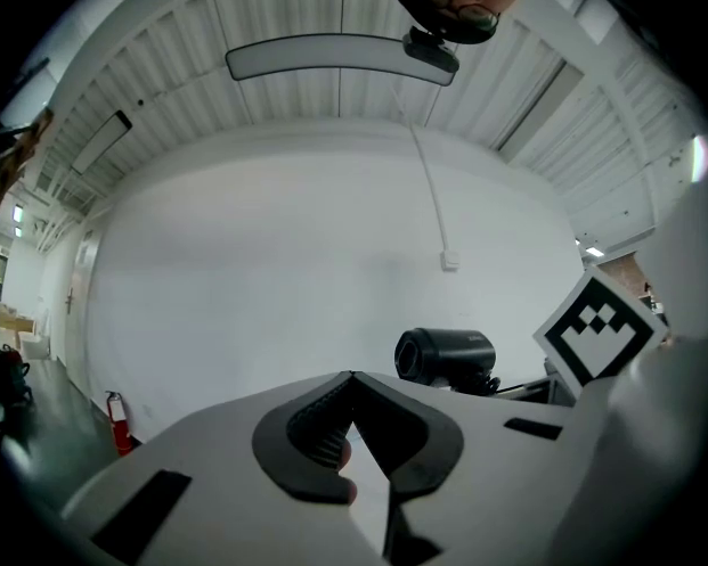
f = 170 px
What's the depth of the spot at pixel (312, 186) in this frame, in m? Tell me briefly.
Roughly 0.833 m from the viewpoint.
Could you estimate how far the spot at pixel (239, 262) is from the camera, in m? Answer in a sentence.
It's roughly 0.721 m from the lens.
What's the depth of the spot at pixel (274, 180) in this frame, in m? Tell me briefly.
0.829 m or so.
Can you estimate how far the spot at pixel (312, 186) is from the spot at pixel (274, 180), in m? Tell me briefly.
Estimated: 0.235 m.
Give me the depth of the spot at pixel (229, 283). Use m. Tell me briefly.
0.697 m, roughly.
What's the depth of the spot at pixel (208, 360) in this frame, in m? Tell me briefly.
Depth: 0.609 m.
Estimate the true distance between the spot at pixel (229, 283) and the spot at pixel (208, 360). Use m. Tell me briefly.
Straight line: 0.382 m.
